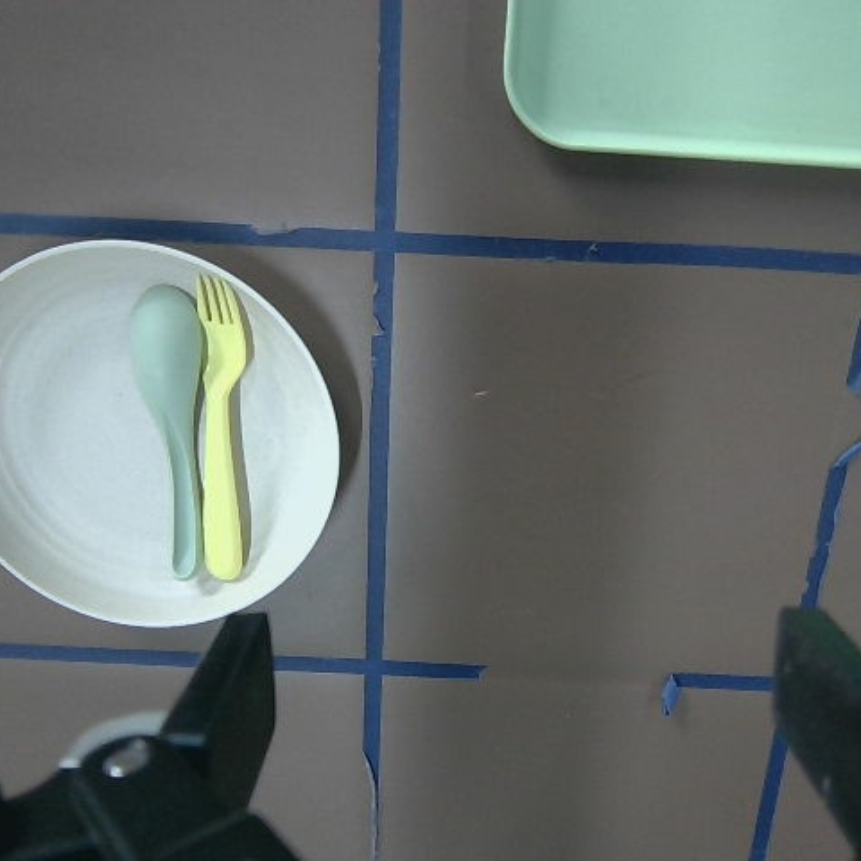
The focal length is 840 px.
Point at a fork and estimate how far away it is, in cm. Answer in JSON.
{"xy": [217, 305], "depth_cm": 40.8}
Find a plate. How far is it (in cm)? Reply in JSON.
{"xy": [49, 449], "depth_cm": 44.0}
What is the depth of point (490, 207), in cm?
40.0
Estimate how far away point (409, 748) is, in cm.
49.6
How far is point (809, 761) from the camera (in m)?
0.130
